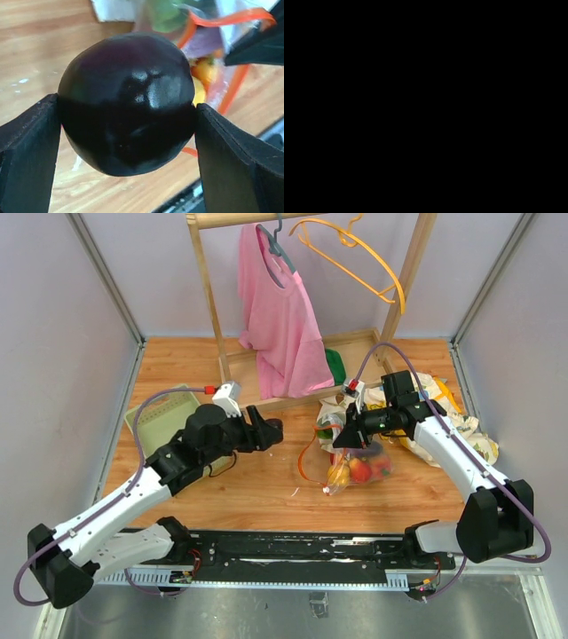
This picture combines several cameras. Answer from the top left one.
The width of the dark purple round fake fruit at (127, 105) is 5.6cm.
The distance from the camera to the dark purple round fake fruit at (127, 105) comes out to 11.7cm.
